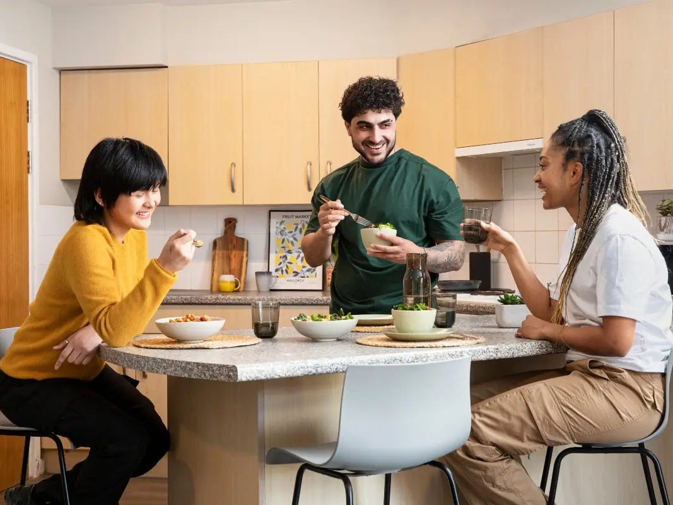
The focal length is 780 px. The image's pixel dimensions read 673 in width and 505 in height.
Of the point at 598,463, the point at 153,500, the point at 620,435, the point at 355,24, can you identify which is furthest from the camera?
the point at 355,24

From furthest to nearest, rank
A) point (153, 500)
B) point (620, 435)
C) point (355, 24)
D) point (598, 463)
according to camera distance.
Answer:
point (355, 24)
point (153, 500)
point (598, 463)
point (620, 435)

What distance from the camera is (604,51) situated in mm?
3415

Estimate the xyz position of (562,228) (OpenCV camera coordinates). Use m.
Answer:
(1.18, -0.12, 4.03)

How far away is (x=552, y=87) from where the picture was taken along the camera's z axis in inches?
142

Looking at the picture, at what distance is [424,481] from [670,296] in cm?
82

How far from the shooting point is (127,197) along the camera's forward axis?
6.92ft

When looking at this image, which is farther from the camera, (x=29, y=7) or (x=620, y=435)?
(x=29, y=7)

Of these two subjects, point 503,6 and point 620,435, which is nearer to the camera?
point 620,435

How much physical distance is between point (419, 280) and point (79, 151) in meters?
3.00

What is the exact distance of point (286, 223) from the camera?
4652 mm

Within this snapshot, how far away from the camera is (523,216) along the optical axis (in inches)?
166

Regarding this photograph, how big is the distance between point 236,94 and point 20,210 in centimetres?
131

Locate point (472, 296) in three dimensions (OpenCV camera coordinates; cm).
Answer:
(63, 20, 362)

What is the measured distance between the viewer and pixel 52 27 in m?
4.42

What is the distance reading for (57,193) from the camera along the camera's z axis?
4.47m

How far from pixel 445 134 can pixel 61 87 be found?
2209 mm

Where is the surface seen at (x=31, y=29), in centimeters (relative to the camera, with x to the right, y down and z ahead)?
(-166, -121, 424)

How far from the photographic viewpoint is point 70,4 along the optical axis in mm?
4368

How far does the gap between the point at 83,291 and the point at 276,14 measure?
2922 millimetres

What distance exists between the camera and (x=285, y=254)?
4625mm

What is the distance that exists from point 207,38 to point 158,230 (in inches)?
46.6
